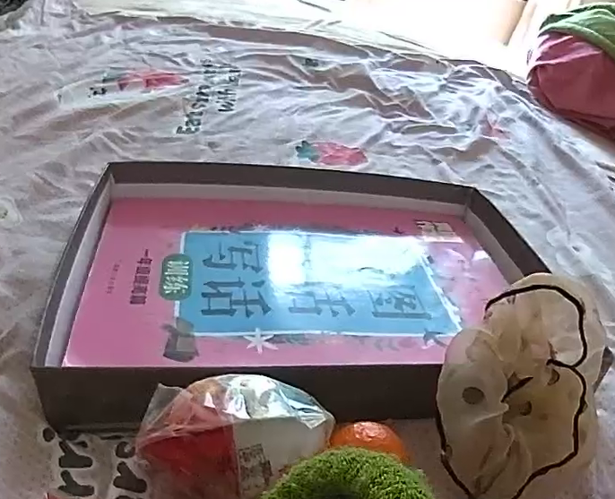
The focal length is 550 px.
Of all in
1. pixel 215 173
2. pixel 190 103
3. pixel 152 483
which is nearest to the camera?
pixel 152 483

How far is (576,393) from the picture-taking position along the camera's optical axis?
0.22 m

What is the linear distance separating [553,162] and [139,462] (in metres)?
0.63

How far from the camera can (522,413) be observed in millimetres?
228

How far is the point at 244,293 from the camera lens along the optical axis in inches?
13.06

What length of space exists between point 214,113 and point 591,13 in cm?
89.2

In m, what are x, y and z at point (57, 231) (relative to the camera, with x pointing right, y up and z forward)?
(-0.177, 0.021, 0.365)

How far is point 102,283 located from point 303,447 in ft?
0.61

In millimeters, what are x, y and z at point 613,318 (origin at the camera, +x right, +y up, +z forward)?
(236, -46, 380)

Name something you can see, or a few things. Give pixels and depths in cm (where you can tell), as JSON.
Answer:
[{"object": "black elastic", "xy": [516, 390], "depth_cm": 22.8}, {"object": "small orange fruit", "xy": [373, 439]}, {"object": "shallow grey box", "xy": [283, 184], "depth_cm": 43.9}]

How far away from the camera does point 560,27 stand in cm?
102.9

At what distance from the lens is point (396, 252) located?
40.0cm

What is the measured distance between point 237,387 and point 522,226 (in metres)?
0.37

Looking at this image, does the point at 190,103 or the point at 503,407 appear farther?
the point at 190,103

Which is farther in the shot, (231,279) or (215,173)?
(215,173)

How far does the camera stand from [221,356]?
281mm

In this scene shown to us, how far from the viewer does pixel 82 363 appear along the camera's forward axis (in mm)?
262

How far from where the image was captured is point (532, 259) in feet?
1.22
